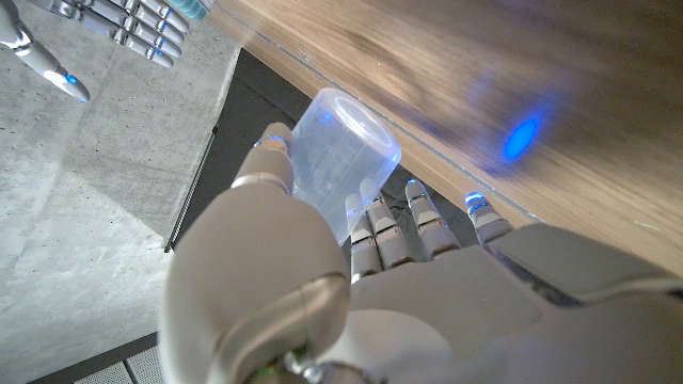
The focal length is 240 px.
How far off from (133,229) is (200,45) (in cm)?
66.7

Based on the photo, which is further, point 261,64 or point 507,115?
point 261,64

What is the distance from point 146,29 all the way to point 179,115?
55.8cm

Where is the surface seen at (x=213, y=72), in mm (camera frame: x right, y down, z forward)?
(-425, -401, 782)

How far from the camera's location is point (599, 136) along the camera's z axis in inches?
3.38

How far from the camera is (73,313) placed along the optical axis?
907mm

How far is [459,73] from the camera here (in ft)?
0.36

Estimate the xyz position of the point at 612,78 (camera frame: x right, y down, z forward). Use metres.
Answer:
(0.075, -0.032, 0.066)

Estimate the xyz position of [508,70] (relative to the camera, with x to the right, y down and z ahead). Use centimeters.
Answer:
(6.2, -4.6, 8.9)

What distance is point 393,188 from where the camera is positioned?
1.952 feet

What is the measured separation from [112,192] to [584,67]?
1071 millimetres

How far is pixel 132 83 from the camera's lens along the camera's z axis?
645 millimetres

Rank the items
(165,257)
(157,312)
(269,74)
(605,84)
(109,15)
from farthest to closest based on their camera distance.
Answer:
(157,312) → (165,257) → (269,74) → (109,15) → (605,84)

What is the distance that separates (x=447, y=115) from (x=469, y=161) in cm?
6.7

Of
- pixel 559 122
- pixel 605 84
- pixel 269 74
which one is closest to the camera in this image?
pixel 605 84

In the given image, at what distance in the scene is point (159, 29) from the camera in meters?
0.31

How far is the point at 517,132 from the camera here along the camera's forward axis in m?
0.12

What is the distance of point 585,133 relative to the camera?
0.09 m

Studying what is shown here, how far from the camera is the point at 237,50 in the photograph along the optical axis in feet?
2.61

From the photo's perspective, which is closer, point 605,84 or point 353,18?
point 605,84

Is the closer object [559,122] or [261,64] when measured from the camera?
[559,122]

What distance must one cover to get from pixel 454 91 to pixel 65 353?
1621mm

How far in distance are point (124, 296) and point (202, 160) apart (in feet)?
2.24
